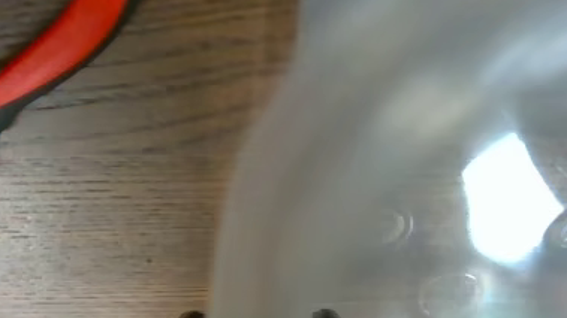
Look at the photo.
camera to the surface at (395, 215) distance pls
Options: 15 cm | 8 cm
15 cm
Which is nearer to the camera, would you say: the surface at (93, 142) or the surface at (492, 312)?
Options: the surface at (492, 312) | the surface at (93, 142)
the surface at (93, 142)
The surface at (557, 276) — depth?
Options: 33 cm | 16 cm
16 cm
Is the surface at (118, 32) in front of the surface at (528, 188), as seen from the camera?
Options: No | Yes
Yes
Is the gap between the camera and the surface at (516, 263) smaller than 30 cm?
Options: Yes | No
Yes
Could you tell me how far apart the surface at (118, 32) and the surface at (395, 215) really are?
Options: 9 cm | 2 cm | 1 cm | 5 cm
9 cm
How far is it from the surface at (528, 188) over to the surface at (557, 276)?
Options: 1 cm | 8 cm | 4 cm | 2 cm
4 cm
